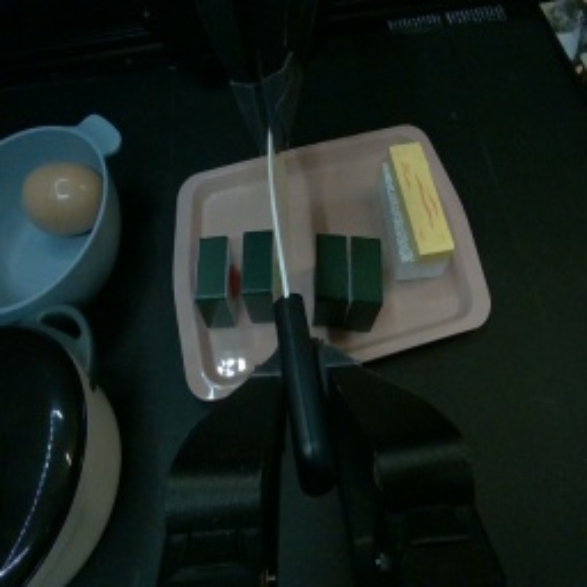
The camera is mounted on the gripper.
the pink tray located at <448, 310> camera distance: 29.7 centimeters.
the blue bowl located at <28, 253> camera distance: 31.5 centimeters.
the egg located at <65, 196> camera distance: 28.5 centimeters.
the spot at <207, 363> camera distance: 28.1 centimeters.
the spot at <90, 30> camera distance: 43.1 centimeters.
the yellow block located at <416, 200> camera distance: 29.3 centimeters.
